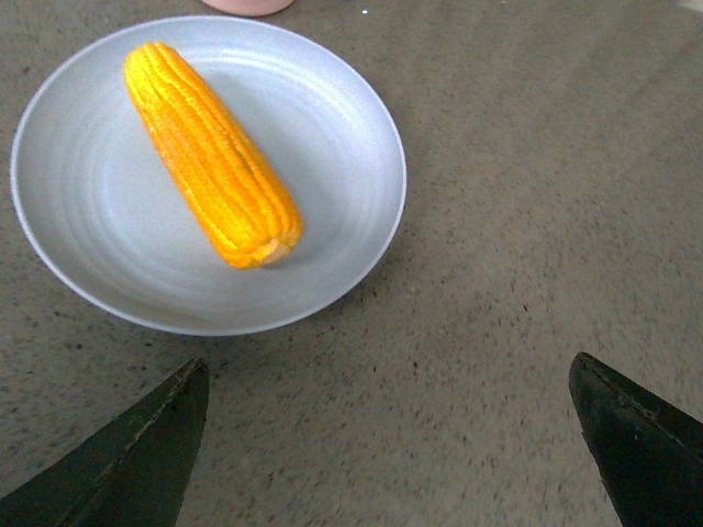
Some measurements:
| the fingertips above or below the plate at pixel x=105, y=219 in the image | Below. |
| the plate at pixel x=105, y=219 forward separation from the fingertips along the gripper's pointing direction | 15 centimetres. |
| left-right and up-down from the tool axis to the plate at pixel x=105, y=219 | Left by 15 centimetres, then down by 3 centimetres. |
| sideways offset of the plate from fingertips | Left by 15 centimetres. |
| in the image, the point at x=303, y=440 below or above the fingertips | Below. |
